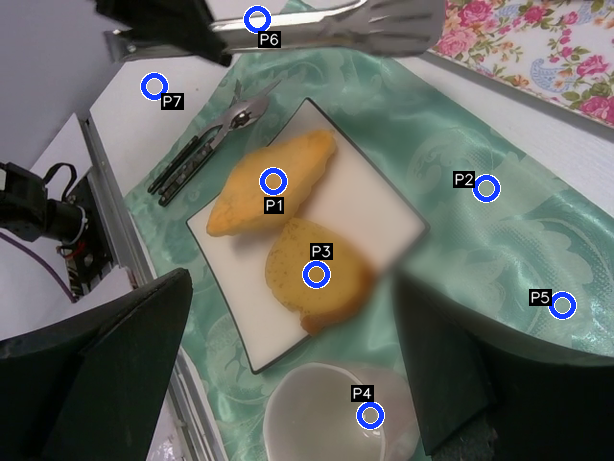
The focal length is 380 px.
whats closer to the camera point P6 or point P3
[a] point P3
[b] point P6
[b]
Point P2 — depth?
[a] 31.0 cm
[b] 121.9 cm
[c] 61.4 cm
[a]
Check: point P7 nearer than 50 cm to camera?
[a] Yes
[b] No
[b]
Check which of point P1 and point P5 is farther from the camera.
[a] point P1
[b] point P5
[a]
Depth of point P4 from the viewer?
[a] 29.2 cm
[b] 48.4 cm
[a]
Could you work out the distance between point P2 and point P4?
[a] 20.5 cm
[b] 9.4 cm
[a]
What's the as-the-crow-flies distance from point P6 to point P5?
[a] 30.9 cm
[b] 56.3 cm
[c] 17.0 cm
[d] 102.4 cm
[a]
